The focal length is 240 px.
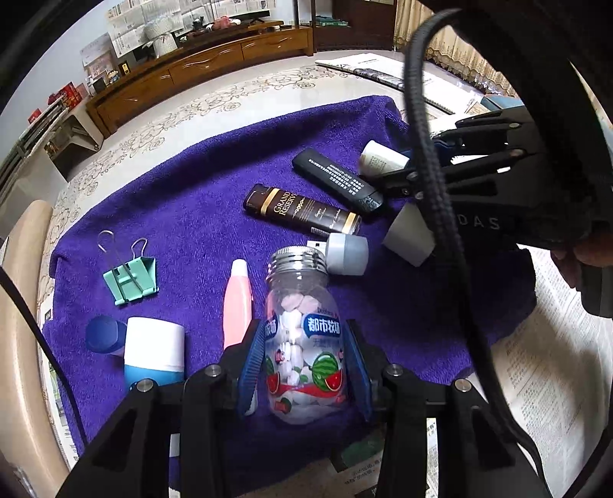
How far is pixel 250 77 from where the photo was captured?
1215mm

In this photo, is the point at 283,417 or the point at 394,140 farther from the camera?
the point at 394,140

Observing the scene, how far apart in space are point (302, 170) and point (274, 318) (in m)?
0.118

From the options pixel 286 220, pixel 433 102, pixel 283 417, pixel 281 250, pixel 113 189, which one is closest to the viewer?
pixel 283 417

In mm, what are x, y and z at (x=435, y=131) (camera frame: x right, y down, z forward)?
(158, -162, 214)

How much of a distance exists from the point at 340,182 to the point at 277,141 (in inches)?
2.73

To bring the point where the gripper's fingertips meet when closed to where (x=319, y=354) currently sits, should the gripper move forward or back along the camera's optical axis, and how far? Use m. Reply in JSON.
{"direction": "back", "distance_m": 0.038}

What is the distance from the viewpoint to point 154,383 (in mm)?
64

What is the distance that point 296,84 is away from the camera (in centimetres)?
27.1

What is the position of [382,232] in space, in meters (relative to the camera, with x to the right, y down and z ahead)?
(0.053, -0.023, 0.151)

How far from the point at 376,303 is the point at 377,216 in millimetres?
62

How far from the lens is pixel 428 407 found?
6.2 cm

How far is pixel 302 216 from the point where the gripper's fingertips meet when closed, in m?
0.069

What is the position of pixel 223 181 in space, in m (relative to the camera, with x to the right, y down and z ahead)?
(-0.066, -0.071, 0.179)

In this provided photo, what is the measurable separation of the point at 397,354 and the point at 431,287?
0.048 meters

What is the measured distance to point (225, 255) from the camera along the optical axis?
15.0cm

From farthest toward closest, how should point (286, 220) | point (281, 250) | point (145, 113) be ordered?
point (145, 113), point (286, 220), point (281, 250)

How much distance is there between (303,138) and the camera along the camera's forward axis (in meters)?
0.184

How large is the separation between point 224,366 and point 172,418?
0.030m

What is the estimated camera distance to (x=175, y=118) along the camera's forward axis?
10.19 inches

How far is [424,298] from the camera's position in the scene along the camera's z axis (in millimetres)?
131

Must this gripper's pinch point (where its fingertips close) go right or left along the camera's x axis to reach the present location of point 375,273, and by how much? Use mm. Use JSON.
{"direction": "right", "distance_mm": 44}

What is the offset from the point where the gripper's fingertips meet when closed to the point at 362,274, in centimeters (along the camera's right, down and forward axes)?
(3.5, -3.1, 0.4)

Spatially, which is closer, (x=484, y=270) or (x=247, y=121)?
(x=484, y=270)

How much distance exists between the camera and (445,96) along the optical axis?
0.261 meters

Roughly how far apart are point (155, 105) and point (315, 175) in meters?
1.899
